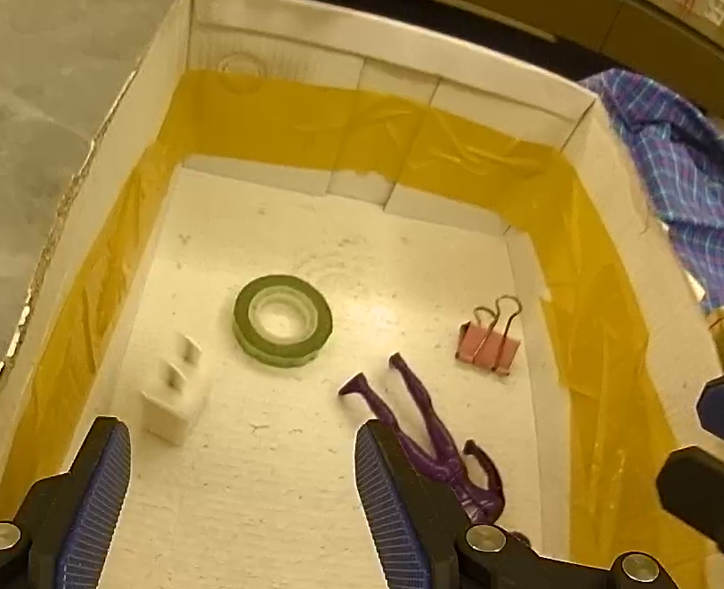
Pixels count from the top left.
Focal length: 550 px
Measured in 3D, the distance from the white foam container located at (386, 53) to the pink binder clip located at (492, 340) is 15.5 cm.
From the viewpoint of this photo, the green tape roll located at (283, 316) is 26.6 cm away.
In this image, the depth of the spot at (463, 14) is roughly 148.2 cm.
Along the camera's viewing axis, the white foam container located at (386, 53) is 25.1 cm out.
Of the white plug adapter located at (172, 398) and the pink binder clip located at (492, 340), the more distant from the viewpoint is the pink binder clip.
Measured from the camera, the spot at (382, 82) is 26.5 cm away.
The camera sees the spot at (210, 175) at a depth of 30.9 cm.
